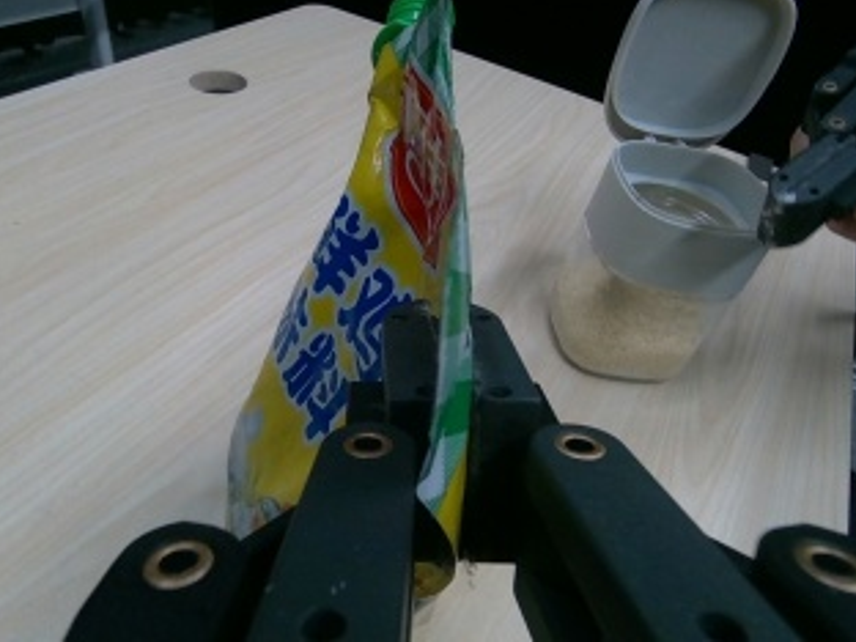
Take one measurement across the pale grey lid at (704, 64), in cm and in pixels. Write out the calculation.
True size ≈ 7.7 cm
Endpoints: (615, 64), (777, 64)
Size in pixels = 777 − 615 = 162 px
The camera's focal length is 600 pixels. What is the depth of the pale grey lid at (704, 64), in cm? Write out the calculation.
Depth = focal length × true size / size in pixels = 600 × 7.7 / 162 = 28.5 cm
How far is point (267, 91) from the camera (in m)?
0.519
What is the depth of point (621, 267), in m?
0.275
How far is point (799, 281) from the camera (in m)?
0.415
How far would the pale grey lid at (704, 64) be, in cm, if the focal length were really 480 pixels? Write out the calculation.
Depth = focal length × true size / size in pixels = 480 × 7.7 / 162 = 22.8 cm
